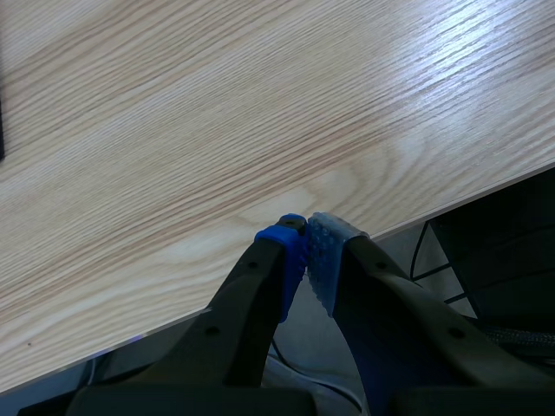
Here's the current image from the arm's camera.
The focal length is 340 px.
Distance (the spot at pixel column 304, row 76, the spot at pixel column 482, row 153) (millimetres): 85
depth margin the spot at pixel column 174, row 276 over the spot at pixel column 408, row 144 (millimetres): 23
straight-line distance the spot at pixel column 408, row 144 to the spot at pixel column 174, row 276 (millimetres): 122
